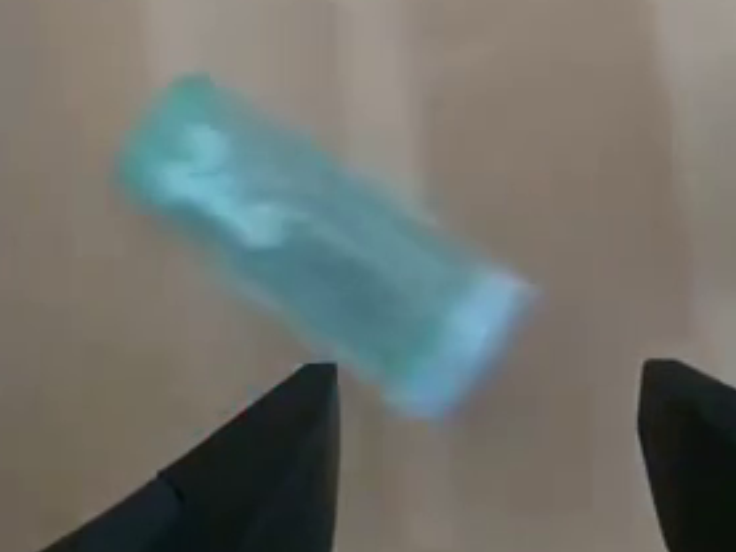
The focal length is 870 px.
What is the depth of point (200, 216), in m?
0.15
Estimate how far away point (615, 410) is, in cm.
15.5
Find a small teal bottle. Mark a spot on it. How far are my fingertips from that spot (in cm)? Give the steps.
Where the fingertips would meet: at (506, 410), depth ~ 10.9 cm
Small teal bottle: at (320, 242), depth ~ 14.4 cm
Forward = object depth - fingertip depth = 14.4 - 10.9 = 3.5 cm
Right of the fingertips ~ -2.7 cm
Down from the fingertips ~ -2.2 cm
Distance = sqrt(forward**2 + right**2 + down**2) = sqrt(3.5**2 + (-2.7)**2 + (-2.2)**2) = 4.9 cm
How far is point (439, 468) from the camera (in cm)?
15.0
